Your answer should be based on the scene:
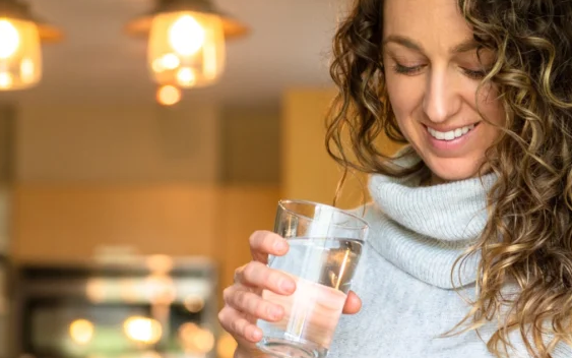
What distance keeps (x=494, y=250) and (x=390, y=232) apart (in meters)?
0.16

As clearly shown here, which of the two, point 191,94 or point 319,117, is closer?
point 319,117

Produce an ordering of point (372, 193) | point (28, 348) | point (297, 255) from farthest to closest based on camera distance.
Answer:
point (28, 348) > point (372, 193) > point (297, 255)

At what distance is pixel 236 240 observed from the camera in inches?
247

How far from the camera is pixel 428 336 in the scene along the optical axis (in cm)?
120

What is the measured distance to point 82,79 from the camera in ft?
19.6

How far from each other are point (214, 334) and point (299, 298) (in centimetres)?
519

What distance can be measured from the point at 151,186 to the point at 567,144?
5.23 meters

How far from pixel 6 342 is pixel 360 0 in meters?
5.21

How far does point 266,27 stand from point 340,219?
4.02 meters

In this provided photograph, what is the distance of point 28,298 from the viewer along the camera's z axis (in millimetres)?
6097

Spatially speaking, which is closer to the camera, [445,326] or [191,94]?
[445,326]

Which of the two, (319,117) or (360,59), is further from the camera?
(319,117)

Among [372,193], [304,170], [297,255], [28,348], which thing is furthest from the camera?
[28,348]

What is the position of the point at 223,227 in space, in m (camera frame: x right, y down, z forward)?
(-0.32, 0.25, 6.32)

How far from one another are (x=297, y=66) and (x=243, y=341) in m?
4.66

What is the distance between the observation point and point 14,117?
6.57m

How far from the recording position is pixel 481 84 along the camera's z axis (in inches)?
45.9

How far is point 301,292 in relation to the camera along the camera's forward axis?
3.50ft

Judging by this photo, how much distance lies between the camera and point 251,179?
6.62 m

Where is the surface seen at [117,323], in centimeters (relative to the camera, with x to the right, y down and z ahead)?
(-83, 71, 607)

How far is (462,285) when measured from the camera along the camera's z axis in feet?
3.98

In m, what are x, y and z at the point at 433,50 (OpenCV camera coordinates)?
(0.14, -0.12, 1.17)
